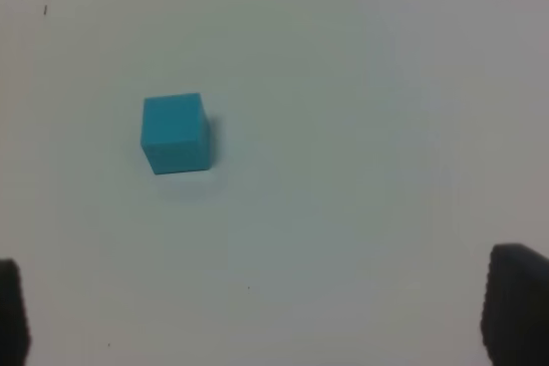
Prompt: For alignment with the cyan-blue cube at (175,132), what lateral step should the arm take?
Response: Something like 3.8 centimetres to the left.

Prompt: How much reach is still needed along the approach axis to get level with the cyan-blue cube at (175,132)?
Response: 27.4 centimetres.

